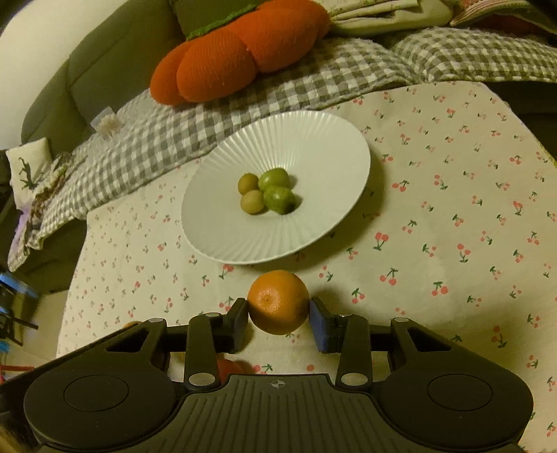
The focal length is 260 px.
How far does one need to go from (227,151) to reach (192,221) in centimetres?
11.3

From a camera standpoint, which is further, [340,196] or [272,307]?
[340,196]

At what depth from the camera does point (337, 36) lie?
418mm

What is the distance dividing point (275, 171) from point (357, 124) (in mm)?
138

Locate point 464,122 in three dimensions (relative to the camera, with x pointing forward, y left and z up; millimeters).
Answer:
(244, -237, 151)

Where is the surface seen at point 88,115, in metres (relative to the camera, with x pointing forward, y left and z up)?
(0.813, 0.836, 0.549)

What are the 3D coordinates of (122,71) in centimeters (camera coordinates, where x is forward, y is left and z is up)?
(69.3, 59.5, 64.2)

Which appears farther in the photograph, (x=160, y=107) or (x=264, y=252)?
(x=160, y=107)

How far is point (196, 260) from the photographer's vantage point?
29.0 centimetres

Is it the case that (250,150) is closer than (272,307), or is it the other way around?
(272,307)

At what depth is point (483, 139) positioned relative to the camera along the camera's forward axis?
0.223 metres

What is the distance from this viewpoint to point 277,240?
9.23 inches

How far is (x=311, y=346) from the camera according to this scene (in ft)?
0.650

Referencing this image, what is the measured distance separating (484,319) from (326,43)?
1.698ft

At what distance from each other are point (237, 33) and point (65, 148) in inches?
43.28

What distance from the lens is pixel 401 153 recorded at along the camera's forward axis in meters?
0.264

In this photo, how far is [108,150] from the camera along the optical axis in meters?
0.478

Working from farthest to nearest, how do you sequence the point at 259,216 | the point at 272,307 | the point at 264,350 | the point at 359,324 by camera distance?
the point at 259,216, the point at 264,350, the point at 272,307, the point at 359,324

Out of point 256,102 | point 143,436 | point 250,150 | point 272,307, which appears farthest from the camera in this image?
point 256,102

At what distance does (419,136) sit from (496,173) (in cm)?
10.7

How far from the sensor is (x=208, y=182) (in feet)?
1.030

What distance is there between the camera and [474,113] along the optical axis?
241mm

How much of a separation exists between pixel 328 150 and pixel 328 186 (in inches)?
2.05
